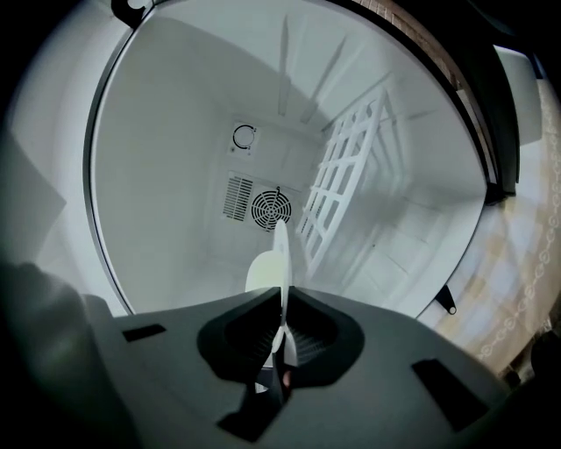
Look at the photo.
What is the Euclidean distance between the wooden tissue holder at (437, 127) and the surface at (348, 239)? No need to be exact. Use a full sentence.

I don't see any wooden tissue holder in this image.

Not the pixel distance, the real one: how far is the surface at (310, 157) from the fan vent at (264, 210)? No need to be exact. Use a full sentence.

The actual distance between the surface at (310, 157) and the fan vent at (264, 210) is close to 14 cm.

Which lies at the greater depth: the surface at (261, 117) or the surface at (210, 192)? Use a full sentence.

As for the surface at (261, 117) and the surface at (210, 192), the farther away is the surface at (210, 192).

